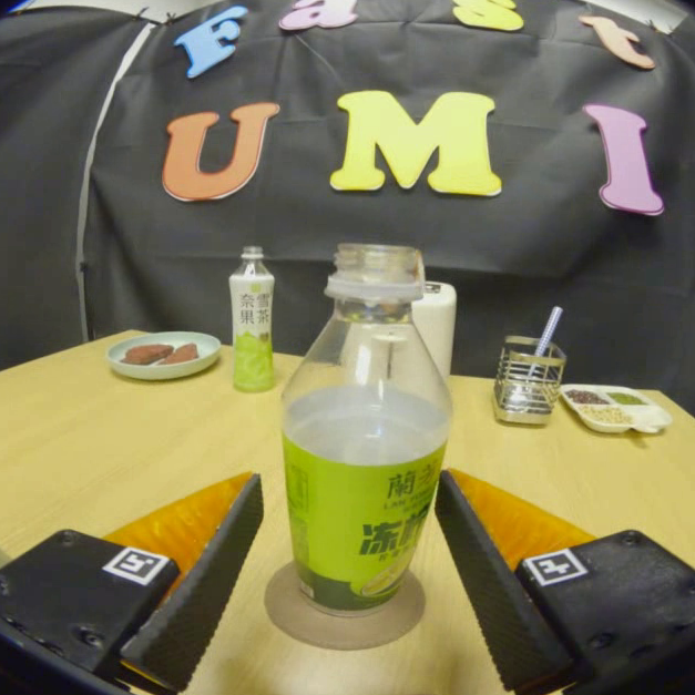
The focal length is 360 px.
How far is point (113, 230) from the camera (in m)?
0.743
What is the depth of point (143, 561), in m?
0.063
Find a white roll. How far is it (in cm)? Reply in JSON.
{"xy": [435, 325], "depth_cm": 39.6}
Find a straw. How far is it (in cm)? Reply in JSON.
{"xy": [549, 330], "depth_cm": 46.7}
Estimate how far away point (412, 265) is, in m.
0.125
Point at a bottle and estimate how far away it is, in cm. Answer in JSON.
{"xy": [364, 453], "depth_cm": 11.0}
